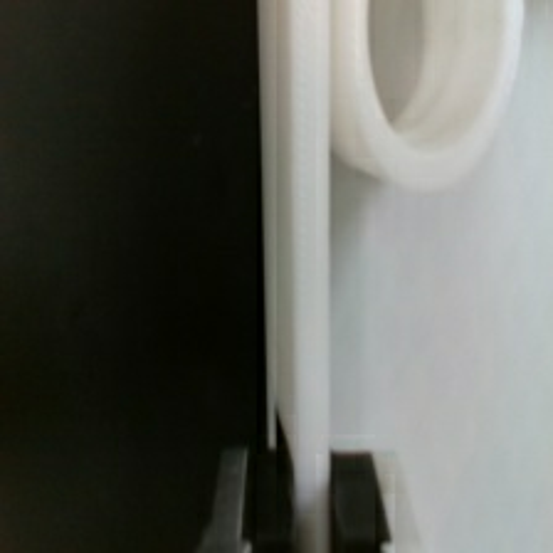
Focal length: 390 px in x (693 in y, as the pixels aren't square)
Question: Looking at this photo, what's the depth of the surface at (x=117, y=164)? Answer in a sentence.
Answer: The z-distance from the camera to the surface at (x=117, y=164) is 3.6 inches.

Question: Give the depth of the surface at (x=164, y=413) relative to the camera. Answer in a sentence.
Answer: From the viewpoint of this photo, the surface at (x=164, y=413) is 4.0 inches away.

Question: The surface at (x=134, y=97) is how far from the camera? Answer in a sentence.
Answer: The surface at (x=134, y=97) sits 3.6 inches from the camera.

Question: Along the viewing direction, how far away is the surface at (x=144, y=109)? Answer in a sentence.
Answer: From the look of it, the surface at (x=144, y=109) is 3.6 inches from the camera.

Question: How far would I have to move to get from the surface at (x=144, y=109) to the surface at (x=164, y=413) in a straight line? Answer in a sentence.
Answer: Going straight from the surface at (x=144, y=109) to the surface at (x=164, y=413) covers 1.7 inches.

Question: How far away does the surface at (x=223, y=245) sit from the point where this was shot? Answer in a sentence.
Answer: From where the picture was taken, the surface at (x=223, y=245) is about 4.0 inches away.

